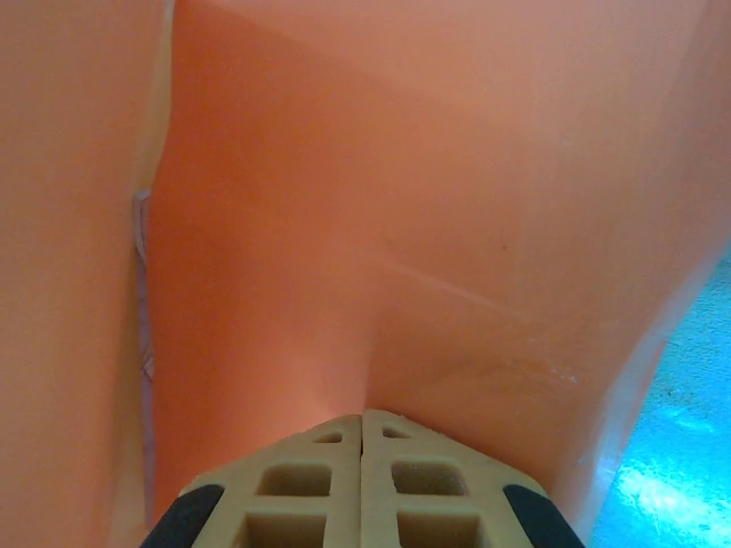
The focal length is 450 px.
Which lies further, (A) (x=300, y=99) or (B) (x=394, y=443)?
(A) (x=300, y=99)

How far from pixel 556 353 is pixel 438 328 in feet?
0.072

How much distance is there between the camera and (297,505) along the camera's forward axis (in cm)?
6.0

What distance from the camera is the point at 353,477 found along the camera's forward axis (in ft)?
0.219

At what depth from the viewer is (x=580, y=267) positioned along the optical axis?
0.080 metres

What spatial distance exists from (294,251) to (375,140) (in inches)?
1.24

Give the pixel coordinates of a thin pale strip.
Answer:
(143, 285)

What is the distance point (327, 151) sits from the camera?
96 mm

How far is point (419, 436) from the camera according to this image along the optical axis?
7.9 centimetres

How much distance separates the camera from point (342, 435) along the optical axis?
0.266 ft

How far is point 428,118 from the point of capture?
8.5 centimetres

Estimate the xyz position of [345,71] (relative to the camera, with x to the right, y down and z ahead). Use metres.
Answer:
(-0.003, -0.040, 0.090)

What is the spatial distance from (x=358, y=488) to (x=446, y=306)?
0.121 ft

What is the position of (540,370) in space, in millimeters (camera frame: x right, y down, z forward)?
(33, 18, 82)

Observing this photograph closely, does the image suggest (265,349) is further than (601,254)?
Yes

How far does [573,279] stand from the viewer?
80 millimetres

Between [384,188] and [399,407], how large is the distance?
4.5cm
